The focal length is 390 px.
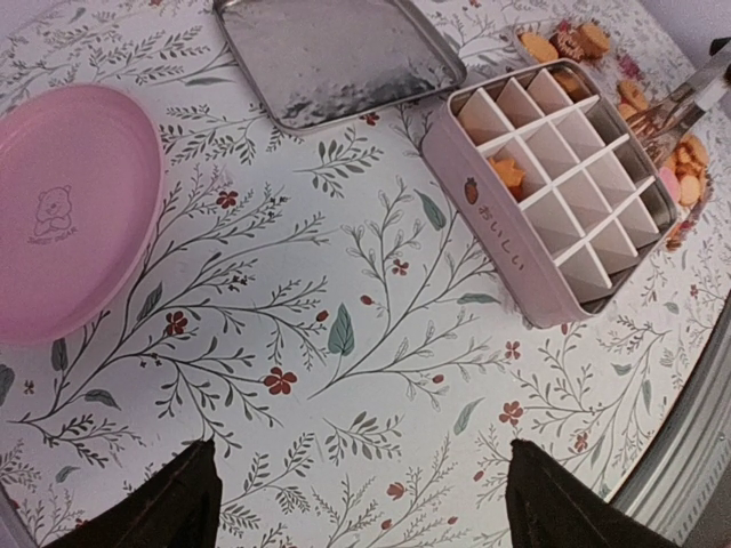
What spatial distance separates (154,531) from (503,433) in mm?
246

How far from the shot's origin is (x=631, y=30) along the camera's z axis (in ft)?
1.48

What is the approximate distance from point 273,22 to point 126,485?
0.39 m

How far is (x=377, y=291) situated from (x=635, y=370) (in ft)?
0.82

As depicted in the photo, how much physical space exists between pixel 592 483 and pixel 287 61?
1.427ft

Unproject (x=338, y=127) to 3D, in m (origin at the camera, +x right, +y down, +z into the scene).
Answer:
(-0.018, -0.108, 0.284)

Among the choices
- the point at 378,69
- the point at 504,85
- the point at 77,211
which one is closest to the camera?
the point at 77,211

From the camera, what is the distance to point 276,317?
9.46 inches

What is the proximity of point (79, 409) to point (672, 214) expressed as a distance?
1.631ft

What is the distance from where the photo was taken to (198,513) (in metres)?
0.08

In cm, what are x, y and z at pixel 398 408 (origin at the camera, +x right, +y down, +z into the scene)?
(2.3, 9.0, 24.0)

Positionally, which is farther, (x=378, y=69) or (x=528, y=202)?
(x=378, y=69)

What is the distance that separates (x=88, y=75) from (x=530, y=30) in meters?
0.47

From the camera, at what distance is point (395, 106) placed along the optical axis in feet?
0.98

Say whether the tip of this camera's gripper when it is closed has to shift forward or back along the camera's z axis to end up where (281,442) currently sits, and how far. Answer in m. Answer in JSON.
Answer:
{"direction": "forward", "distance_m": 0.127}

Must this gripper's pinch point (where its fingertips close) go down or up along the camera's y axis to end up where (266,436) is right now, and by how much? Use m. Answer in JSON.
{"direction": "down", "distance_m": 0.052}

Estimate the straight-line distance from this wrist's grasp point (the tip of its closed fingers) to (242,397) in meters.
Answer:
0.15

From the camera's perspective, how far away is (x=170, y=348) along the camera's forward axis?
0.22 meters

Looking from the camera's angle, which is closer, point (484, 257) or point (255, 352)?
point (255, 352)

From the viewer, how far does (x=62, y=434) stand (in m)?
0.19

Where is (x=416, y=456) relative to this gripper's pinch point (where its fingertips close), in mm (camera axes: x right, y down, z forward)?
(35, 71, 140)

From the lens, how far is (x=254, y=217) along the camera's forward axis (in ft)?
0.83

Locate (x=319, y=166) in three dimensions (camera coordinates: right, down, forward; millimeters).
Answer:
(-31, -74, 272)

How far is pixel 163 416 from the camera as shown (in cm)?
21.0

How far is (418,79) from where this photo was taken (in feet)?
1.02

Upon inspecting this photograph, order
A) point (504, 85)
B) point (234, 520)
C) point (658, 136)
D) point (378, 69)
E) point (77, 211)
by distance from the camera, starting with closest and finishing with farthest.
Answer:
1. point (234, 520)
2. point (77, 211)
3. point (504, 85)
4. point (378, 69)
5. point (658, 136)
